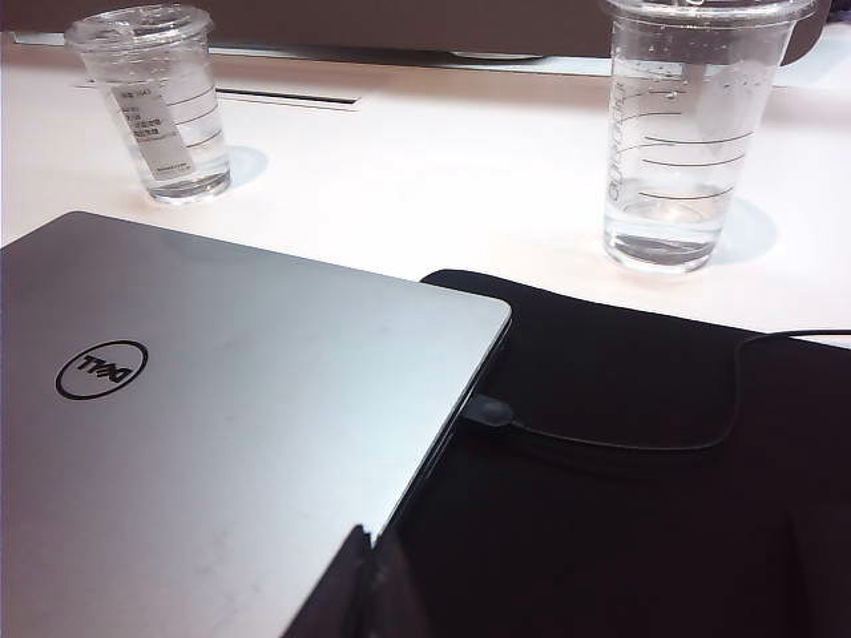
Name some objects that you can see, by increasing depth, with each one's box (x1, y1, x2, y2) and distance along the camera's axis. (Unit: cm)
- black desk mat: [398, 271, 851, 638], 22.0 cm
- silver laptop: [0, 213, 509, 638], 24.7 cm
- black cable: [461, 330, 851, 453], 25.4 cm
- clear plastic cup: [604, 0, 815, 272], 28.6 cm
- clear plastic cup: [65, 4, 230, 203], 39.7 cm

